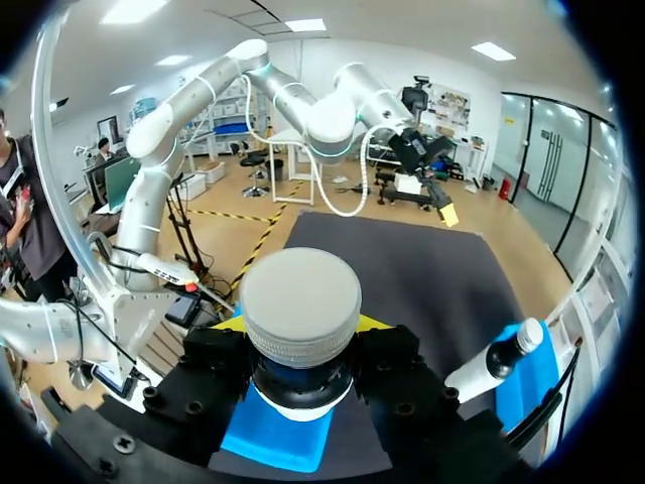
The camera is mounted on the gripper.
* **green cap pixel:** Not found.
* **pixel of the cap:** (300, 298)
